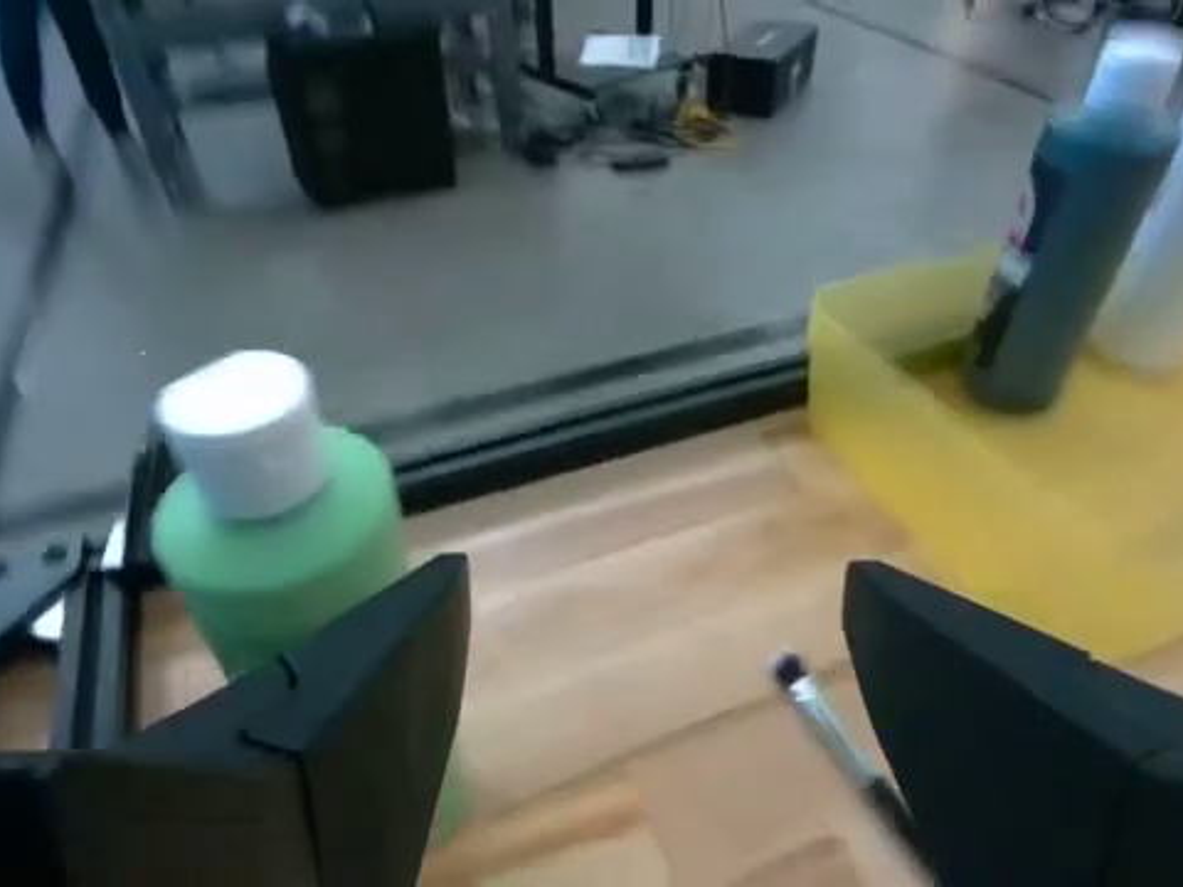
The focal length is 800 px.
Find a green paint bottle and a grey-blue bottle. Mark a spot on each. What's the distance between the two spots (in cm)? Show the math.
Green paint bottle: at (279, 518), depth ≈ 15.2 cm
Grey-blue bottle: at (1107, 144), depth ≈ 31.1 cm
Offset in the image plane ≈ 29.6 cm
Depth offset = 31.1 - 15.2 = 15.9 cm
Total distance = √(offset in the image plane² + depth offset²) = √(29.6² + 15.9²) = 33.6 cm
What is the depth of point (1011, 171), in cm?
243.4
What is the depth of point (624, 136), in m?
2.79
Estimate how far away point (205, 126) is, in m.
3.00
